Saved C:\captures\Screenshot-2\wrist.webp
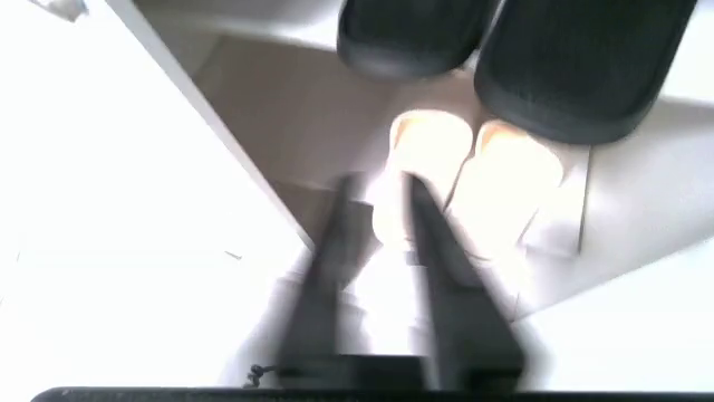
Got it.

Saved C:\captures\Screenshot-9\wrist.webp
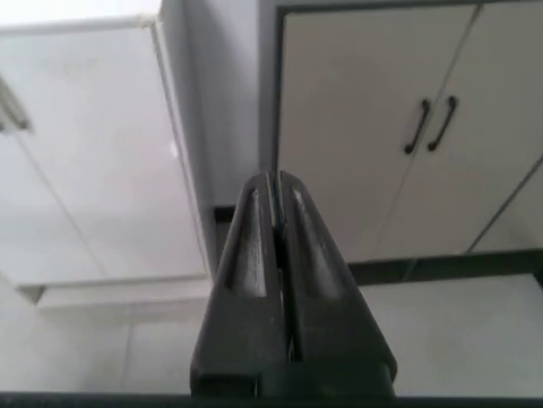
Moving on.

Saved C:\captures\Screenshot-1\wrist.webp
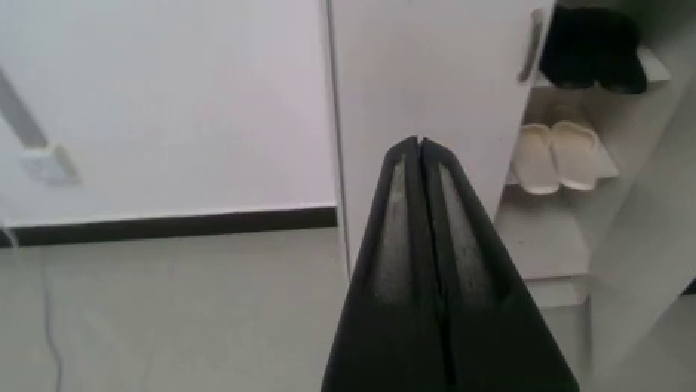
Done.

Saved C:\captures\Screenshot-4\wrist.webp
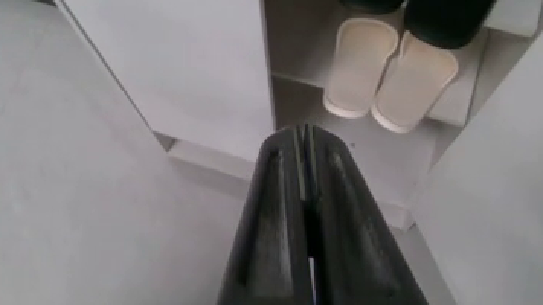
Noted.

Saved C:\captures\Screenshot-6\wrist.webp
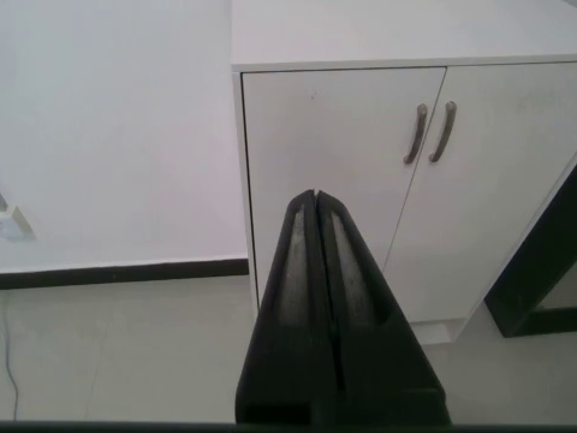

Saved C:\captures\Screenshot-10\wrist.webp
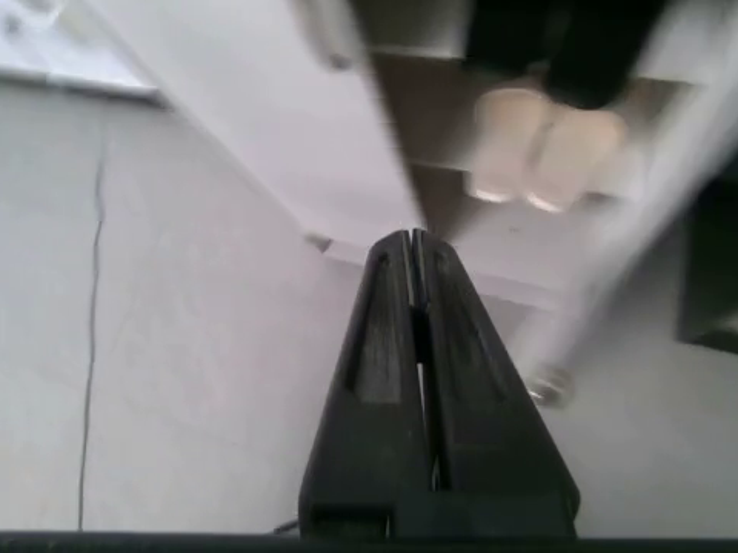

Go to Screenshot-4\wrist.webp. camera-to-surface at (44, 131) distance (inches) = 47.8
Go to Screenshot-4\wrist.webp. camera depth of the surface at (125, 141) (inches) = 46.7
